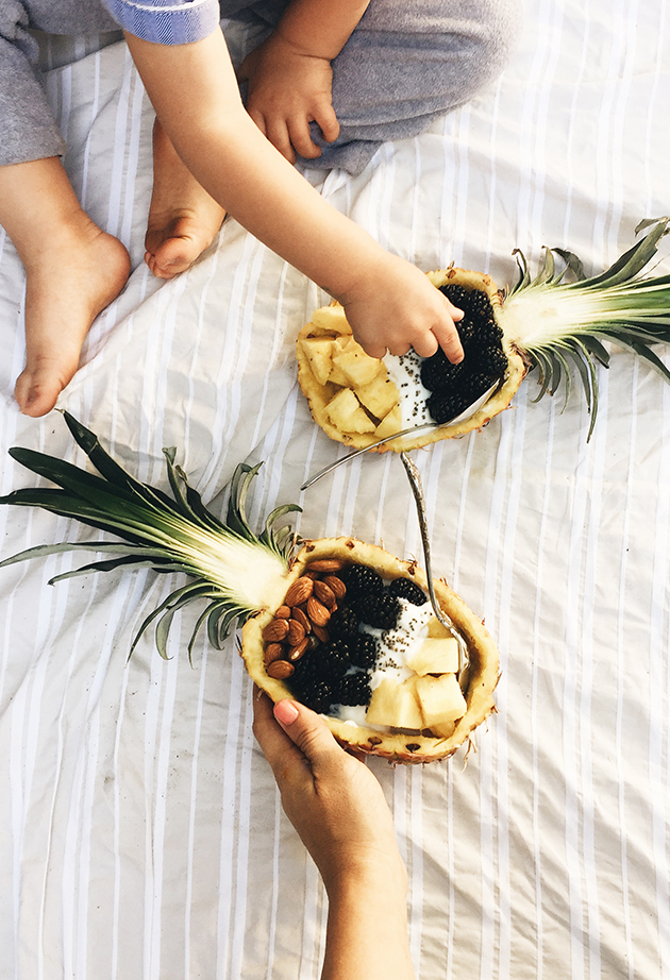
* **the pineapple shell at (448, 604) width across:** 12.6 cm
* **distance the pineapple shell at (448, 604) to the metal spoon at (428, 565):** 5.8 cm
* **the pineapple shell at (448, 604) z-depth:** 68.0 cm
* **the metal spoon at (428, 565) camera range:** 63.4 cm
